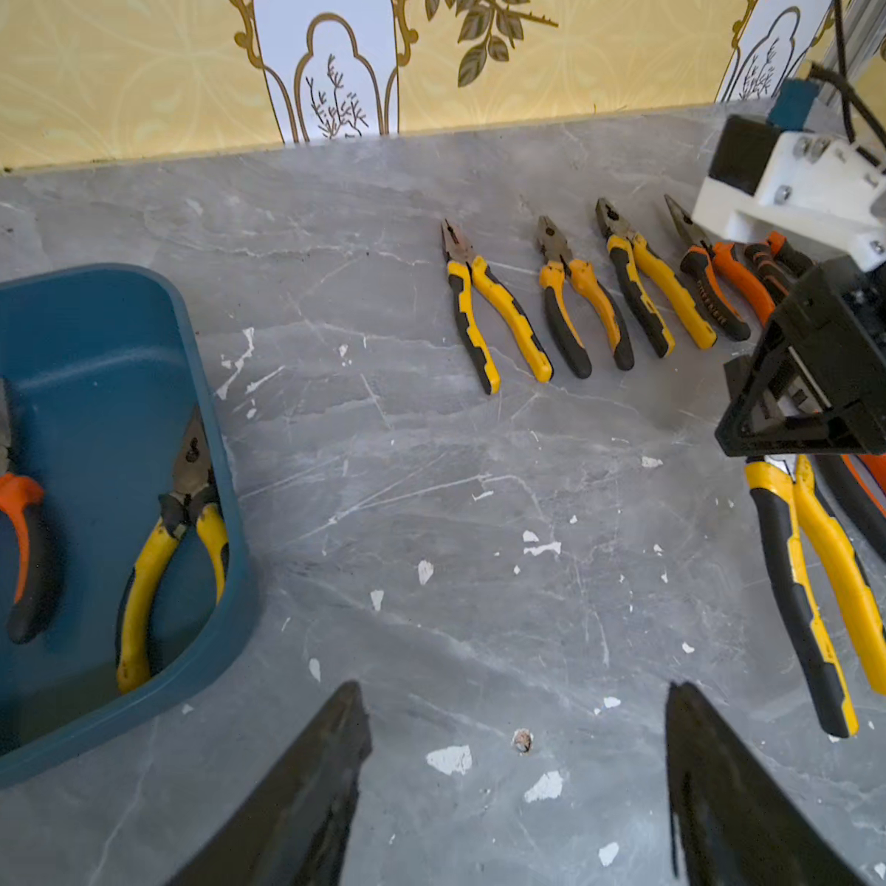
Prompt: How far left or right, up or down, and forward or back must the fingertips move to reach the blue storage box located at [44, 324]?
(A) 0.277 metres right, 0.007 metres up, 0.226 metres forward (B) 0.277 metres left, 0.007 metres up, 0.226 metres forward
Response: B

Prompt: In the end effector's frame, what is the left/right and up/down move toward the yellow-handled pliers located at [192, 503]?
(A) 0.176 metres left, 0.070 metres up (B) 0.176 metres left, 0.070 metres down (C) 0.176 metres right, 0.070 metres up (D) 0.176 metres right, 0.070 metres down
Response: B

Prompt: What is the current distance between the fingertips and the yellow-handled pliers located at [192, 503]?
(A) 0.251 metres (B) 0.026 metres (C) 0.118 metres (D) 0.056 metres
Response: A

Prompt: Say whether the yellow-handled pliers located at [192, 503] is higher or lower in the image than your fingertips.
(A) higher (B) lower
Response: A

